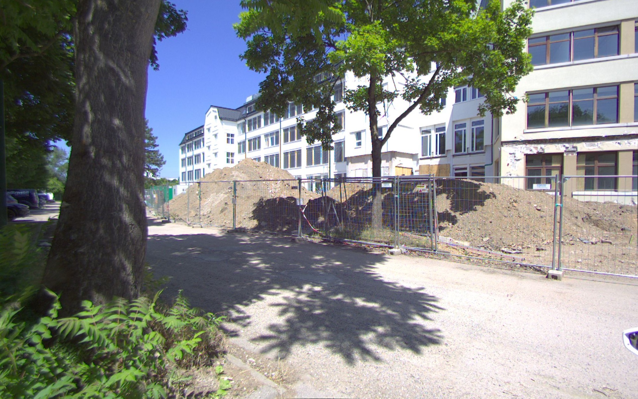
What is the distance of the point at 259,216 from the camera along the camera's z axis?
14315 millimetres

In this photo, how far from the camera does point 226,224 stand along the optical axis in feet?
49.3

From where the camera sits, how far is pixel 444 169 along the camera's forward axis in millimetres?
32954

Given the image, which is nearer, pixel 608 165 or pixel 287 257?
pixel 287 257

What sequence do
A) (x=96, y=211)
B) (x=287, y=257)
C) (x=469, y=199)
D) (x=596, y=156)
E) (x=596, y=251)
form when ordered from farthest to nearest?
1. (x=596, y=156)
2. (x=469, y=199)
3. (x=596, y=251)
4. (x=287, y=257)
5. (x=96, y=211)

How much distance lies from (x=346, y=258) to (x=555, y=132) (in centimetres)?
2200

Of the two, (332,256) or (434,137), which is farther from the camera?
(434,137)

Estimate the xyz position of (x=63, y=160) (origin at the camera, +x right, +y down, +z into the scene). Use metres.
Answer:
(-1.75, -0.27, 2.22)

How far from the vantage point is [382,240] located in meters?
9.55

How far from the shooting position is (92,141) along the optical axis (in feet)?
7.39

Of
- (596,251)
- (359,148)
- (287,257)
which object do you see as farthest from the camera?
(359,148)

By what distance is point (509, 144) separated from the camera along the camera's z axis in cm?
2358

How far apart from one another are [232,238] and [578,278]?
29.5ft

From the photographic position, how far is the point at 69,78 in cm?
224

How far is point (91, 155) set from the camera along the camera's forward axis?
7.31 feet

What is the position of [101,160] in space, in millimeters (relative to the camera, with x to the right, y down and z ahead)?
(-1503, -274, 2235)

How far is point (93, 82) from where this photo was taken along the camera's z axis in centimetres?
225

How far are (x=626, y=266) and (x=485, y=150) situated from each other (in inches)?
963

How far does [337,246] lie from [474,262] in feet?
11.8

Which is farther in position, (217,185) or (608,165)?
(608,165)

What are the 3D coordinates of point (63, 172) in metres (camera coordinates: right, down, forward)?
(-1.73, -0.19, 2.20)

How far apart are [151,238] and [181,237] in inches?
36.2

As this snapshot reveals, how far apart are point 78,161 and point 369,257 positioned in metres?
6.57
